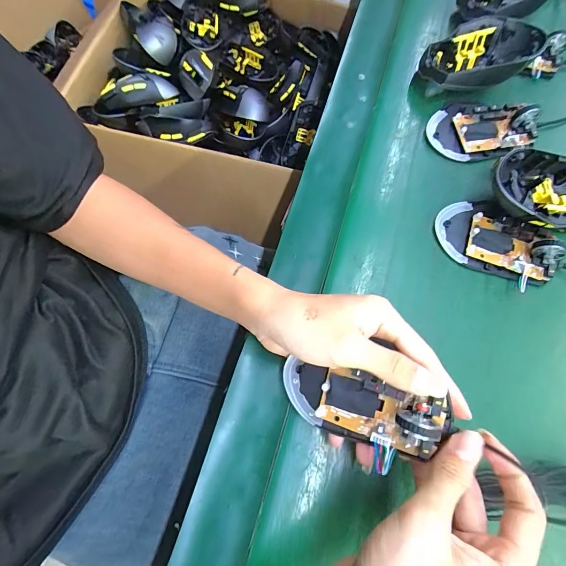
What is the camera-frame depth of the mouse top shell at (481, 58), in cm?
36.8
